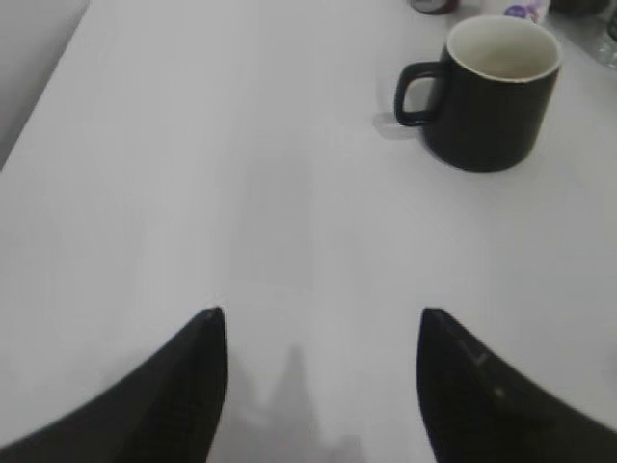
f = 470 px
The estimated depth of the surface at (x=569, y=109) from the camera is seventeen inches.
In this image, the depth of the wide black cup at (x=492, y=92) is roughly thirteen inches.
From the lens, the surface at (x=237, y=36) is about twenty inches away.
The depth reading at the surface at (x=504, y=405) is three inches.
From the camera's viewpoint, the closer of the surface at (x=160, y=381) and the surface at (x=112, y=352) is the surface at (x=160, y=381).
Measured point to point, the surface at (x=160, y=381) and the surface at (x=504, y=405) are two inches apart.
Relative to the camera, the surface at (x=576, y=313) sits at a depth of twelve inches.
